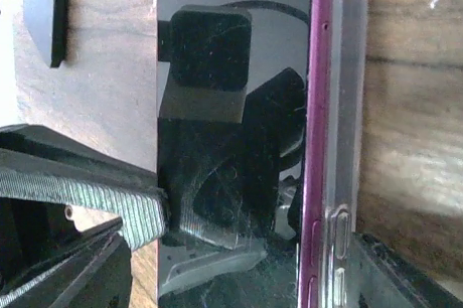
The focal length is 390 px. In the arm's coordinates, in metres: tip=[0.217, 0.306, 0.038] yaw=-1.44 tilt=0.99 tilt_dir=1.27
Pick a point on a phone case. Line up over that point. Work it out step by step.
Phone case: pixel (353, 40)
Spot straight below the gripper: (271, 248)
Gap right in the image ≈ 0.018 m
Gap up in the image ≈ 0.052 m
Image right, in the arm's axes = (cos(yaw), sin(yaw)) = (cos(-1.44), sin(-1.44)) = (0.130, -0.991)
Image up, in the arm's axes = (-sin(yaw), cos(yaw)) = (0.991, 0.130)
Move = gap right × image right + gap up × image up = 0.018 × (0.130, -0.991) + 0.052 × (0.991, 0.130) = (0.054, -0.011) m
New position = tip + move = (0.217, 0.306) + (0.054, -0.011) = (0.271, 0.295) m
Length of the move = √(0.054² + (-0.011)²) = 0.055 m
Lined up before moving (within 0.02 m)? 0.055 ≥ 0.02, so no
